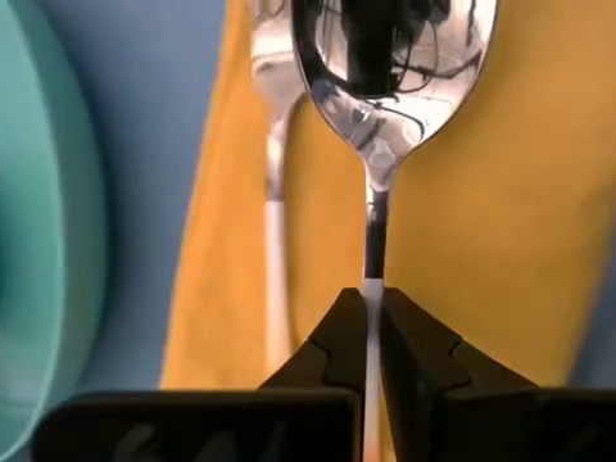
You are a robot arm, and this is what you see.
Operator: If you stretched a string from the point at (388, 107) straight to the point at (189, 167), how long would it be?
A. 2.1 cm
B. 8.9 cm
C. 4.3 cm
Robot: B. 8.9 cm
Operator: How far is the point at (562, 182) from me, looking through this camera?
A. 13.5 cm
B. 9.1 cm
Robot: B. 9.1 cm
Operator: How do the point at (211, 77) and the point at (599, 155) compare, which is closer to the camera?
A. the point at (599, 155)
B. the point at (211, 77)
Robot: A. the point at (599, 155)
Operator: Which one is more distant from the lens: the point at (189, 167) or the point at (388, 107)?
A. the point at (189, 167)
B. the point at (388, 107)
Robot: A. the point at (189, 167)
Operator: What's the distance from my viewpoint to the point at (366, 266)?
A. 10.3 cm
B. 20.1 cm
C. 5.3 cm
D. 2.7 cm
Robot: A. 10.3 cm
